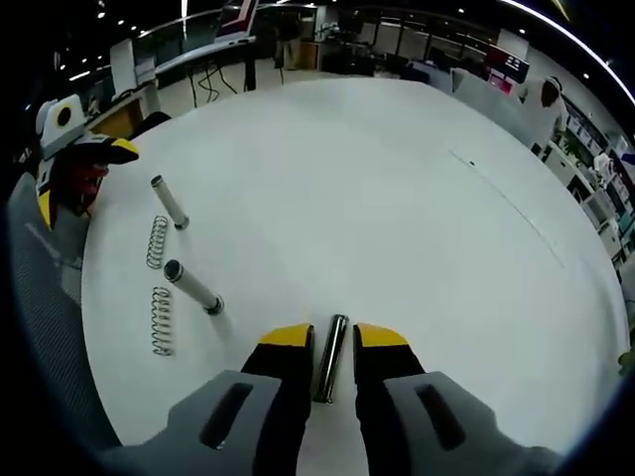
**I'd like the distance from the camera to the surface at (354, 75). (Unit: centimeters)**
368.3 cm

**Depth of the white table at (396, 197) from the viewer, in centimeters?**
21.2 cm

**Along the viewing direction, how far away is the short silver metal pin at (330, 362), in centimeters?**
11.3 cm

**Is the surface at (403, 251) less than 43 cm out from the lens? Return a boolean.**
true

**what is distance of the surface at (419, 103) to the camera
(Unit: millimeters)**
469 mm

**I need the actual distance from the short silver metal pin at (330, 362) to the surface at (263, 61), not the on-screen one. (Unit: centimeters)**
549.4 cm

